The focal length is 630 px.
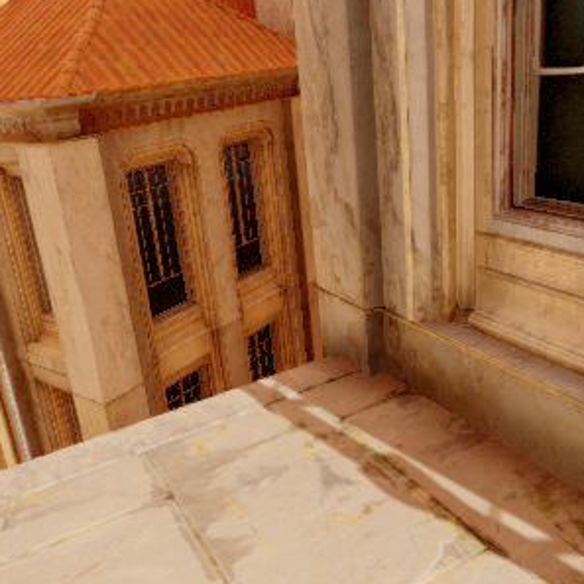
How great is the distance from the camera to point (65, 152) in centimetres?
827

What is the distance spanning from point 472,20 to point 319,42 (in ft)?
2.73

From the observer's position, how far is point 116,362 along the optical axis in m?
9.49

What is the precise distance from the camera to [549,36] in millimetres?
2663

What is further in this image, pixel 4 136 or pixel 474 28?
pixel 4 136

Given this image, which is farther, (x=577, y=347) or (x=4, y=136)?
(x=4, y=136)

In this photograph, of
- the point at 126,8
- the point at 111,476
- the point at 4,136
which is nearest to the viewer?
the point at 111,476

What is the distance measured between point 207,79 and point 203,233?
2.64 m

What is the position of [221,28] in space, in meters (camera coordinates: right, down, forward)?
(-1.25, -4.63, 10.86)

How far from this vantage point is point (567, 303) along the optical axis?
8.85 feet

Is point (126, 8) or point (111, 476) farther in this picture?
point (126, 8)

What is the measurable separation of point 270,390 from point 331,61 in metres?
1.78

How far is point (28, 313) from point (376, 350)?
8791mm

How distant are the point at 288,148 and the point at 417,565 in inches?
431

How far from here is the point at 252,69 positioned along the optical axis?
1053 cm

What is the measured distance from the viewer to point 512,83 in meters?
2.73

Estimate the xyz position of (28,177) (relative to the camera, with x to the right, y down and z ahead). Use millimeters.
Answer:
(-3651, -1588, 8573)

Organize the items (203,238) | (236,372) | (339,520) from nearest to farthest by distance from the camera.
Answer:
(339,520) < (203,238) < (236,372)

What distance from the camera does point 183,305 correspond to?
11.3 meters

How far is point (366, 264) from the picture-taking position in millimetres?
3364

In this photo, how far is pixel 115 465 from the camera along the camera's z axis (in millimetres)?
3008

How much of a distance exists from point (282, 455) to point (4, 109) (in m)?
6.82

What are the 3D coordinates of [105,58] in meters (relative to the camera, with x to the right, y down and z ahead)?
(-2.61, -3.27, 8.62)
